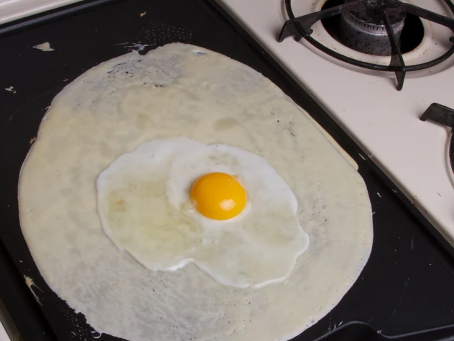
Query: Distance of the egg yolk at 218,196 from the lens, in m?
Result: Depth: 0.514m.
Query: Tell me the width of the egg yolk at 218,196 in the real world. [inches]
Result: 1.5in or so.
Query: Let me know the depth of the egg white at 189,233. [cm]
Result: That's 51.7cm.
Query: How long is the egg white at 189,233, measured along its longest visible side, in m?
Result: 0.155m or so.
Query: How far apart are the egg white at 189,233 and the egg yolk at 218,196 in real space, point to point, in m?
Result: Around 0.033m, point to point.
